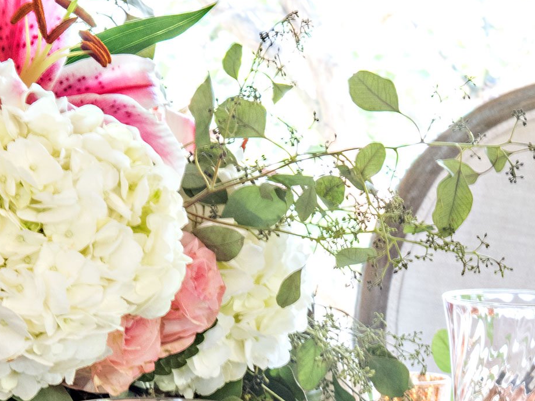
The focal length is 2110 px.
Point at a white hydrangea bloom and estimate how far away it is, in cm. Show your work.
Position in the image: (54, 237)
Opposite edges: (52, 383), (54, 100)
Size in the image = √((54 - 52)² + (383 - 100)²) = 283 px
Real size ≈ 11.8 cm
Distance from the camera = focal length · real size / size in the image = 2110 · 11.8 / 283 = 88.0 cm
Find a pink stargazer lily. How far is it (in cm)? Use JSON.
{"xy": [28, 47], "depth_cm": 93.0}
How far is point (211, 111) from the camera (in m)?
1.001
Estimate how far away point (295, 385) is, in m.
1.091
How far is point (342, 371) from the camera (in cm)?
111.0
